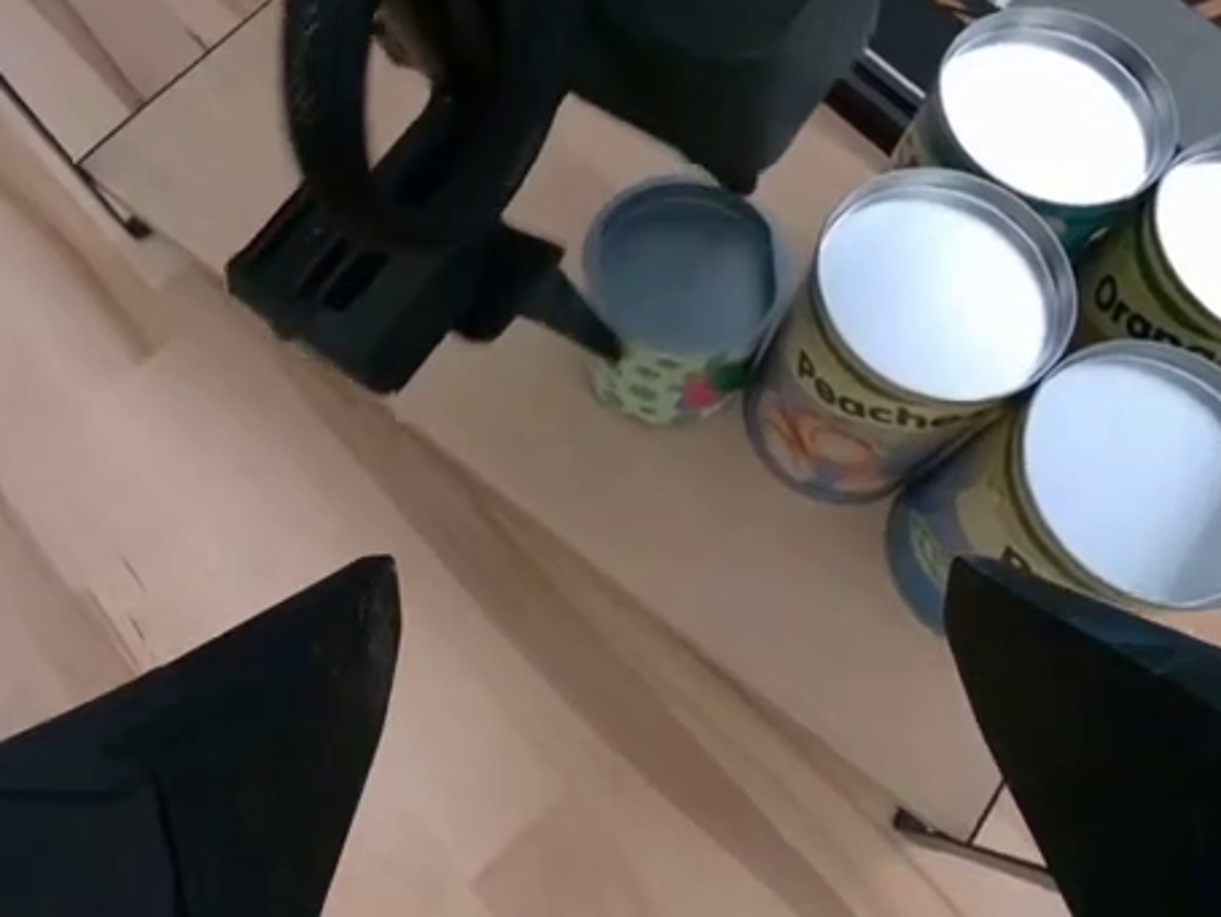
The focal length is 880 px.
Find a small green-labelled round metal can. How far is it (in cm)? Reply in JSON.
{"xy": [1050, 114], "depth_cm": 25.3}
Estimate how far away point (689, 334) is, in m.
0.268
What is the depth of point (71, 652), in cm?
32.4
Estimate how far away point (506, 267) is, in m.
0.198
